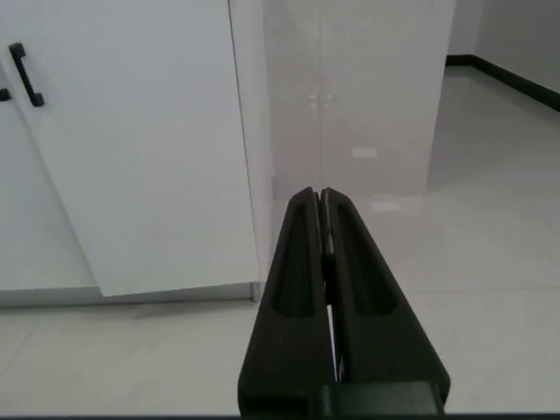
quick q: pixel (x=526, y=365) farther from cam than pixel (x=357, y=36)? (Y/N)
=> N
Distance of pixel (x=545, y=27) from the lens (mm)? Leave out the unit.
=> 2002
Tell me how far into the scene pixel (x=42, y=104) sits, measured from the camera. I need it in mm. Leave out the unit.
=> 720
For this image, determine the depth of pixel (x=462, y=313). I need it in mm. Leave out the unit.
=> 935
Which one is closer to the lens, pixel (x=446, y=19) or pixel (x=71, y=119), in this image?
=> pixel (x=71, y=119)
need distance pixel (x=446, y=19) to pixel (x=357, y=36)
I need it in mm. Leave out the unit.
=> 266
